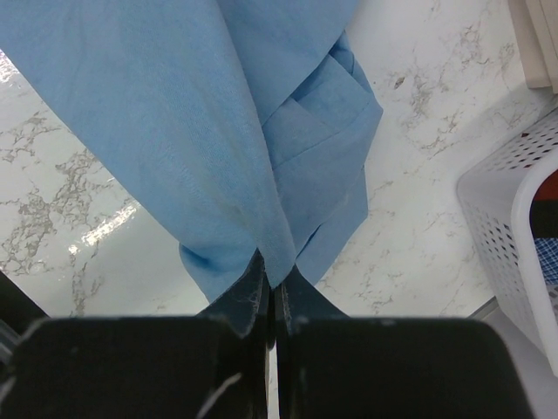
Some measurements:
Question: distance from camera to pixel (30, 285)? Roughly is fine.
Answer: 263 mm

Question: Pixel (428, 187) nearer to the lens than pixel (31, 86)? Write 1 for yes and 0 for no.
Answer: 0

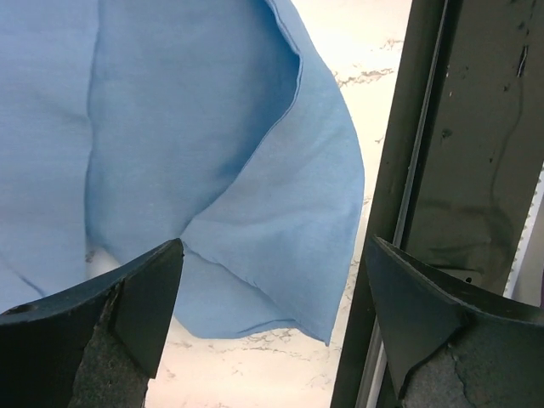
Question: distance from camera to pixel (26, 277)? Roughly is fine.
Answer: 240 mm

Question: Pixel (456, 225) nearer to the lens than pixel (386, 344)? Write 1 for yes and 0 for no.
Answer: 0

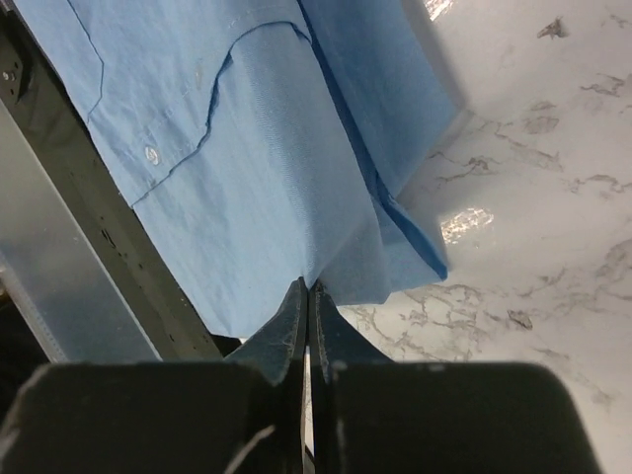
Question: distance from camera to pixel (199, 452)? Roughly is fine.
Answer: 29 mm

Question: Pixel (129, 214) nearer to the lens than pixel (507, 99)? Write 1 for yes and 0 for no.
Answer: 0

